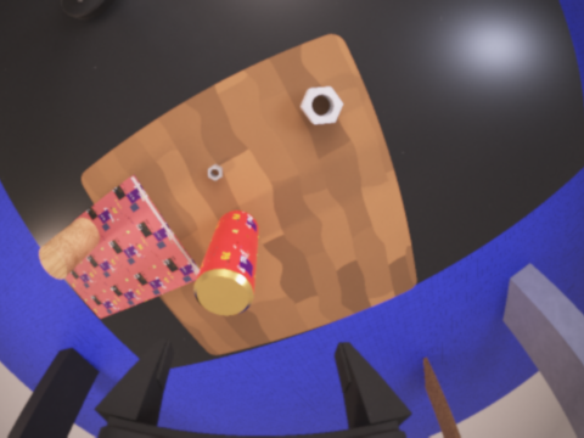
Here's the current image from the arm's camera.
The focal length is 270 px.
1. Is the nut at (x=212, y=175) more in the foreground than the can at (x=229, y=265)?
No.
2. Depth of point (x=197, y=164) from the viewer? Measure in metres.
Its depth is about 0.300m.
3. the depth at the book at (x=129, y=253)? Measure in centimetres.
Roughly 32.9cm.
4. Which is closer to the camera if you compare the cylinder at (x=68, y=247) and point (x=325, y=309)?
The cylinder at (x=68, y=247) is closest.
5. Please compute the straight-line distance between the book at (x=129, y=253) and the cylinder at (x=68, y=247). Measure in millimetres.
Estimated: 94mm.
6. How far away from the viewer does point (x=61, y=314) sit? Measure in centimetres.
It's roughly 127.9cm from the lens.
